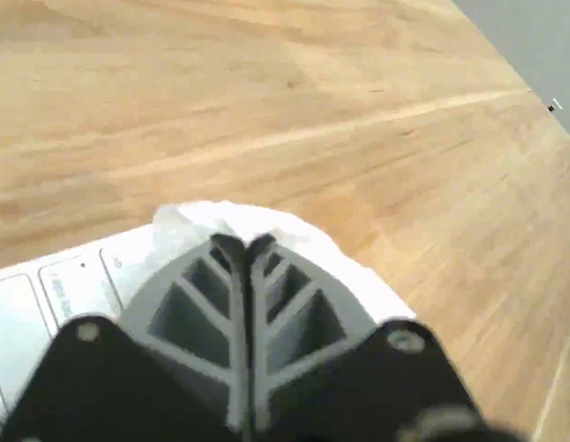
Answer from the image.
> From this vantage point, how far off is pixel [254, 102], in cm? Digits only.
22.6
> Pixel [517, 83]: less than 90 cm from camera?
yes
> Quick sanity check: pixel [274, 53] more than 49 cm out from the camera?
no
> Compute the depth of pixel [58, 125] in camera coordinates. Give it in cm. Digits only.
14.8
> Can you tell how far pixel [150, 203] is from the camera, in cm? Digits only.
15.9
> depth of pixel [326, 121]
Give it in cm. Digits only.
26.2
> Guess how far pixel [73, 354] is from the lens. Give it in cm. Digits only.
7.3
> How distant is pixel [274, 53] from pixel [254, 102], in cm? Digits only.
5.8
